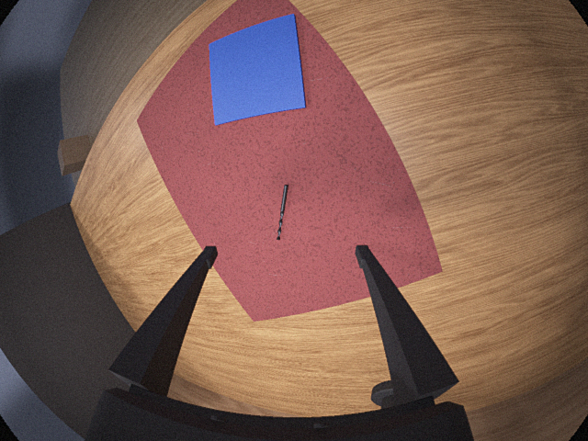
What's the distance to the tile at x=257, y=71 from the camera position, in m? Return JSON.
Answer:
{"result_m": 0.176}
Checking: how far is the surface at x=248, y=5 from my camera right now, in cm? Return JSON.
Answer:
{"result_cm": 15.1}
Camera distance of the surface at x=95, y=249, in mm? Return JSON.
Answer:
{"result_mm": 534}
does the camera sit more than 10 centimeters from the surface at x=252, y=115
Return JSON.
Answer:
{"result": true}
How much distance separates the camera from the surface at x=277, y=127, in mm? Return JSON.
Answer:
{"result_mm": 196}
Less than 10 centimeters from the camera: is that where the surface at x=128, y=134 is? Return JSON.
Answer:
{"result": false}
